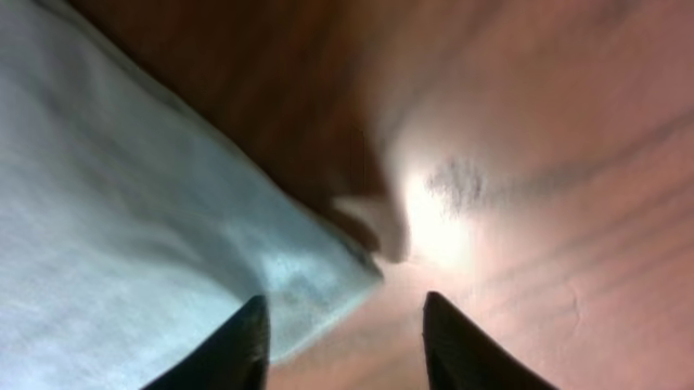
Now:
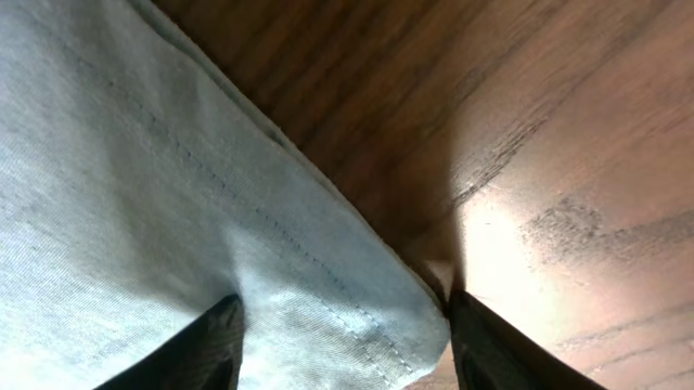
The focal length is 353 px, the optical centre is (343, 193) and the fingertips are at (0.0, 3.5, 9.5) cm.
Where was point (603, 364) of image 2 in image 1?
[503, 308]
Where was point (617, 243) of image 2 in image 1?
[499, 200]
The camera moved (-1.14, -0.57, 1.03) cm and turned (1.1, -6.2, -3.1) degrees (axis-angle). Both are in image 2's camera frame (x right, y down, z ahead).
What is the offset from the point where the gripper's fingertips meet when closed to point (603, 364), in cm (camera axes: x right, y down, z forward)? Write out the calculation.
In image 1: (503, 308)
Lens distortion: small
Corrected for the turn = (503, 308) rotated by (-1.1, 6.2, 3.1) degrees = (546, 333)
Shift in x = 546 - 603 = -57 px
Pixels from centre = 546 - 343 = 203 px
Depth = (focal length * move right - pixels from centre * move ahead) / shift = (353 * (-1.14) - 203 * 1.03) / (-57) = (-402.42 - 209.09) / (-57) = -611.51 / (-57) = 10.7 cm
Right of the camera ≈ 8.0 cm
Down from the camera ≈ 5.3 cm
From the fingertips = (right, down, depth) - fingertips = (8.0, 5.3, 10.7) - (0.0, 3.5, 9.5) = (8.0, 1.8, 1.2) cm
Between the fingers? no
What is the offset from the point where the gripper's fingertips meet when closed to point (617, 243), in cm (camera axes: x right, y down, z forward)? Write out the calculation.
In image 1: (499, 200)
Lens distortion: small
Corrected for the turn = (499, 200) rotated by (-1.1, 6.2, 3.1) degrees = (546, 217)
Shift in x = 546 - 617 = -71 px
Pixels from centre = 546 - 343 = 203 px
Depth = (focal length * move right - pixels from centre * move ahead) / shift = (353 * (-1.14) - 203 * 1.03) / (-71) = (-402.42 - 209.09) / (-71) = -611.51 / (-71) = 8.6 cm
Right of the camera = (x - centre x) * depth / focal length = (617 - 343) * 8.6 / 353 = 6.7 cm
Down from the camera = (y - centre y) * depth / focal length = (243 - 193) * 8.6 / 353 = 1.2 cm
From the fingertips = (right, down, depth) - fingertips = (6.7, 1.2, 8.6) - (0.0, 3.5, 9.5) = (6.7, -2.3, -0.9) cm
Between the fingers? no
